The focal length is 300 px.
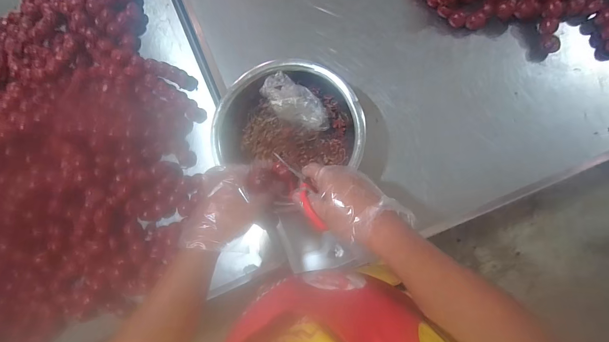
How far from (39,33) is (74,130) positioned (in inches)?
12.21

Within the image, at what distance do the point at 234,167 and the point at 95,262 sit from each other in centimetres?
42.7

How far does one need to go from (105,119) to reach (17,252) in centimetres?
32.9

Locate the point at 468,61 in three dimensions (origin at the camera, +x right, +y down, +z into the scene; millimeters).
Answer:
(353, -236, 635)

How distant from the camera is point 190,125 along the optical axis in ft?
2.214

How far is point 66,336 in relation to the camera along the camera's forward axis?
72.3 centimetres

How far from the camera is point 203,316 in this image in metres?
0.424

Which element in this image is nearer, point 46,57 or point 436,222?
point 436,222

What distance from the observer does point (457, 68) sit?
0.635m

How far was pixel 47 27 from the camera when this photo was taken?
724mm

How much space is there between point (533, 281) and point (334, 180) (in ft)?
4.517

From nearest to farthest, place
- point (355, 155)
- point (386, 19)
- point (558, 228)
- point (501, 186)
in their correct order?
point (355, 155), point (501, 186), point (386, 19), point (558, 228)

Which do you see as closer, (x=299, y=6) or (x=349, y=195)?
(x=349, y=195)

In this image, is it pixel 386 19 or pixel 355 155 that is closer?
pixel 355 155

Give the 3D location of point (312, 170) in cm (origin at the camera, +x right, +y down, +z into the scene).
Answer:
(1.2, 0.0, 46.2)

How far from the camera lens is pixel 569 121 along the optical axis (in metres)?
0.607

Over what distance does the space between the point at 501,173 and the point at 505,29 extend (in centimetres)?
31.4

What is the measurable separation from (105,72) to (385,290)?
749 mm

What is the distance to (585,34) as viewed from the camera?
614 mm

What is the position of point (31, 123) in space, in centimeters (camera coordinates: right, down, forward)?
(-60.2, -10.4, 65.1)

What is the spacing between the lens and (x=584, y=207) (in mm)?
1300

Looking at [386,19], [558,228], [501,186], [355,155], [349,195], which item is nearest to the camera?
[349,195]

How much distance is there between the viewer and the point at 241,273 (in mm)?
627
